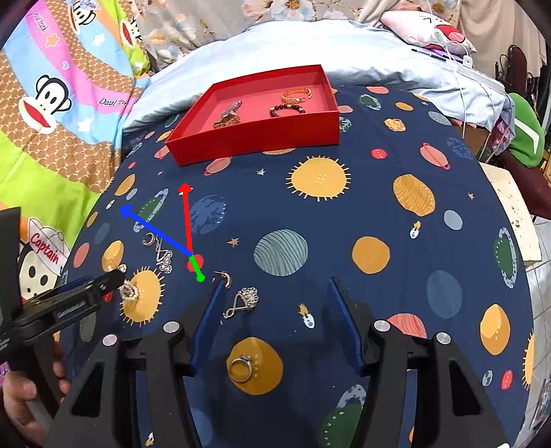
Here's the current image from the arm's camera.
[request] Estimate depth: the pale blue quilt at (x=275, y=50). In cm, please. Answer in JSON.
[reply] {"value_cm": 55.7}
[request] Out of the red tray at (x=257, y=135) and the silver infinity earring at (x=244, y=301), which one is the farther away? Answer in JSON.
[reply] {"value": "red tray"}
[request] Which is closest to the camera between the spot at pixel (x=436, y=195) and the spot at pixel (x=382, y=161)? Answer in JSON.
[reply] {"value": "spot at pixel (x=436, y=195)"}
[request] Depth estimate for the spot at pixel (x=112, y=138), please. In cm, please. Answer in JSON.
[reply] {"value_cm": 43.5}
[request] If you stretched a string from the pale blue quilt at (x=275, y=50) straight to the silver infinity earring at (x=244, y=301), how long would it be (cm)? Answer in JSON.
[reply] {"value_cm": 73.8}
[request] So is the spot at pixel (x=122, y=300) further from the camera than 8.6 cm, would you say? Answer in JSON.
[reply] {"value": true}
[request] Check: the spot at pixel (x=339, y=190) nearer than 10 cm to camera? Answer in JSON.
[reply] {"value": false}
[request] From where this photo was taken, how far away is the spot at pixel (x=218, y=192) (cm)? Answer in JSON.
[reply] {"value_cm": 26.0}
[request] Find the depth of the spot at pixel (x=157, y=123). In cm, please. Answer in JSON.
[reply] {"value_cm": 48.6}
